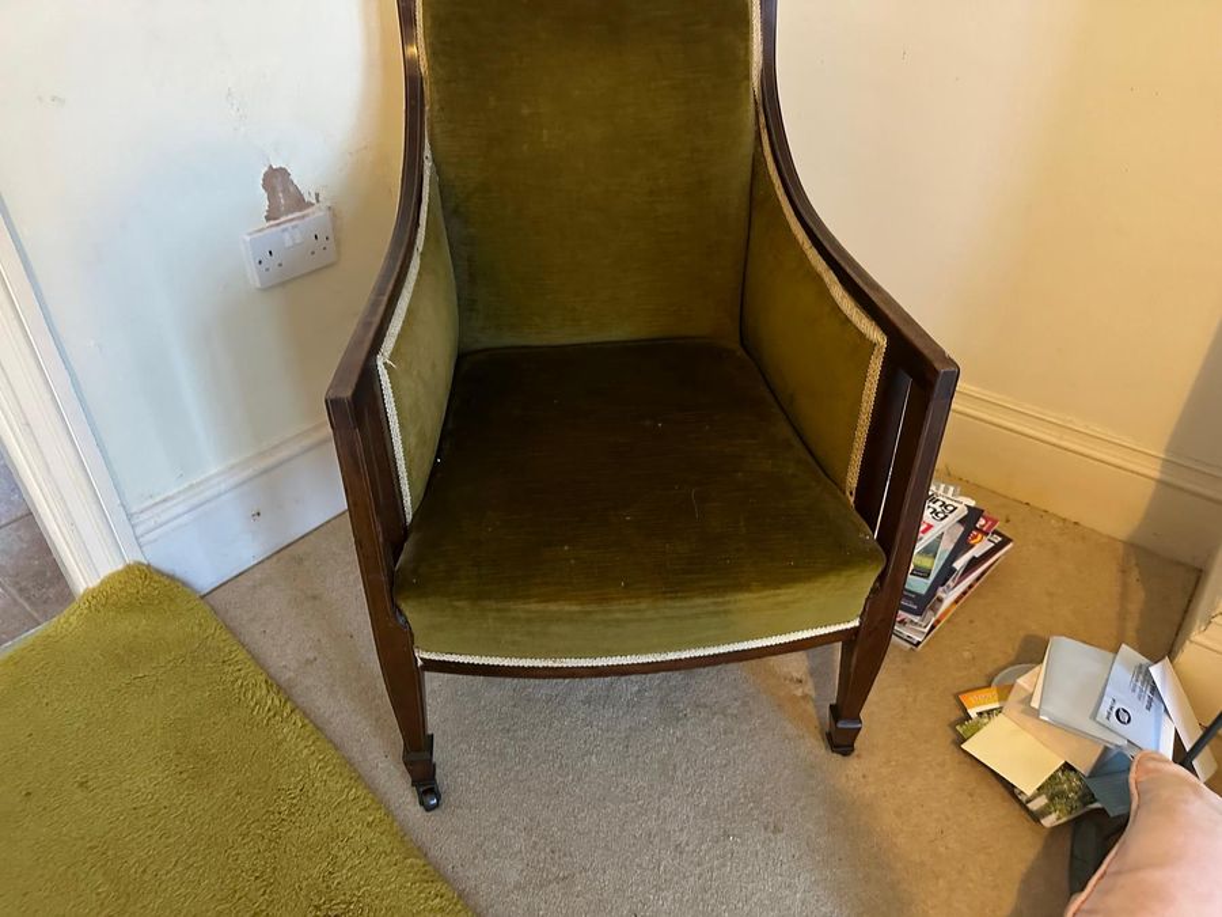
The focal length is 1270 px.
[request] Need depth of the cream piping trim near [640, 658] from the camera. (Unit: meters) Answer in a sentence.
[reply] In camera coordinates, the cream piping trim near [640, 658] has a depth of 1.45 m.
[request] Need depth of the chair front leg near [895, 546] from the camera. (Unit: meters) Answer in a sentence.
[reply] In camera coordinates, the chair front leg near [895, 546] has a depth of 1.43 m.
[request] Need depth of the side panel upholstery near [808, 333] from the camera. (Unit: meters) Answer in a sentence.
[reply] In camera coordinates, the side panel upholstery near [808, 333] has a depth of 1.53 m.
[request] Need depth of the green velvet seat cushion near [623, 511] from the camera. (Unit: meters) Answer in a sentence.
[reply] In camera coordinates, the green velvet seat cushion near [623, 511] has a depth of 1.44 m.
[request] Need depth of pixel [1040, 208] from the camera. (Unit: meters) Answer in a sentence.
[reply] In camera coordinates, pixel [1040, 208] has a depth of 1.87 m.
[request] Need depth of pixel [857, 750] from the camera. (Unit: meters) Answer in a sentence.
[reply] In camera coordinates, pixel [857, 750] has a depth of 1.67 m.
